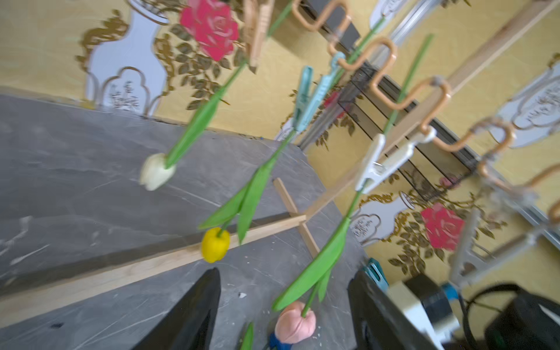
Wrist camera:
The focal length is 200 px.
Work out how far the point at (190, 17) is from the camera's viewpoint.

I'd say 0.386 m.

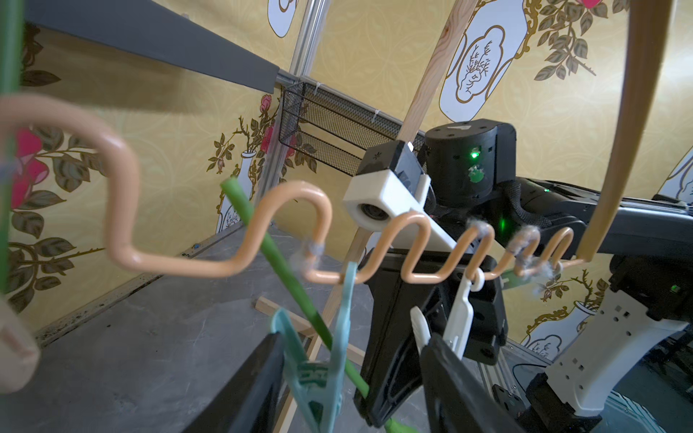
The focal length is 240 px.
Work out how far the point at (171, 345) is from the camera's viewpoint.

I'd say 0.366 m.

